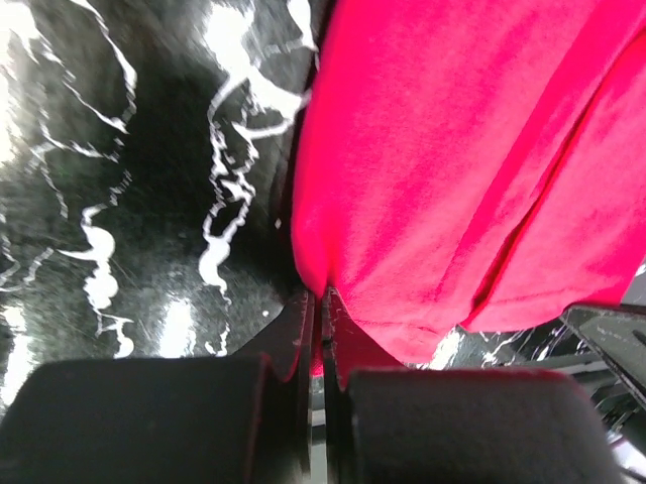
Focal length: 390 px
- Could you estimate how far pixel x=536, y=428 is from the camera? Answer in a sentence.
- The depth is 0.030 m.
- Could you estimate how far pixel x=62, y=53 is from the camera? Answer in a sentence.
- The depth is 0.085 m.
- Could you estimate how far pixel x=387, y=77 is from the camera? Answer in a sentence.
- The depth is 0.114 m.
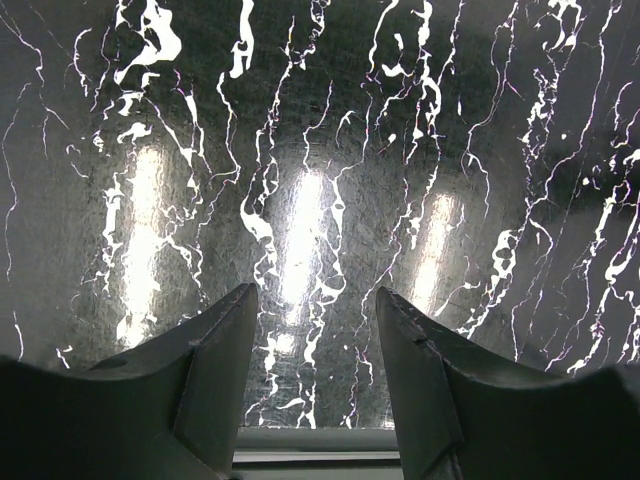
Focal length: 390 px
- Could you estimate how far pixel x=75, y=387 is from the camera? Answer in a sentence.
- The depth is 0.043 m.
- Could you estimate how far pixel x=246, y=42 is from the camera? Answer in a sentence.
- The depth is 0.259 m.
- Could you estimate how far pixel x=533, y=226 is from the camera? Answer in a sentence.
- The depth is 0.343 m.
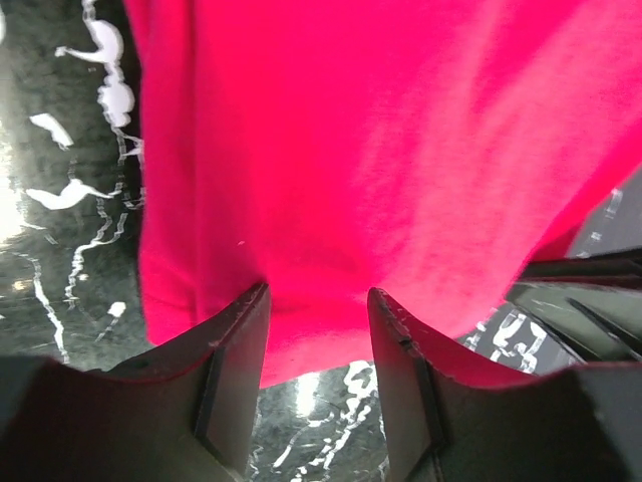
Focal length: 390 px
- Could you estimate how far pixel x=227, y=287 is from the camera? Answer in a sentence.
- The depth is 0.149 m.
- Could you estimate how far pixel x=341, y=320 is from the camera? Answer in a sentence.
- The depth is 0.173 m.
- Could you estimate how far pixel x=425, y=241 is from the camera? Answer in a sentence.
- The depth is 0.175 m.
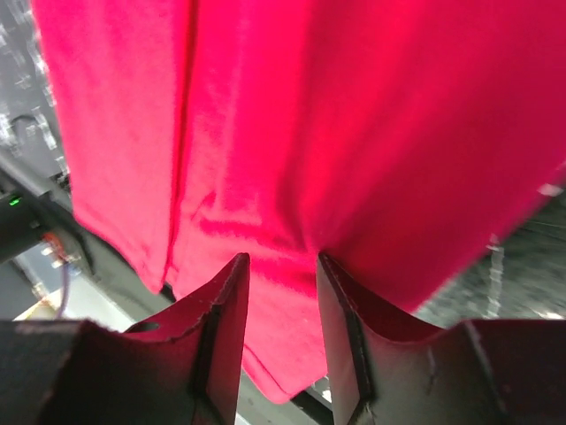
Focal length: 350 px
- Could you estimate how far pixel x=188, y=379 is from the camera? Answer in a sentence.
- The depth is 0.060 m.
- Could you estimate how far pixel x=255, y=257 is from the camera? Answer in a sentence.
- The depth is 0.169 m.
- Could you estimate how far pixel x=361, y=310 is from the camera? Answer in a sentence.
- The depth is 0.087 m.
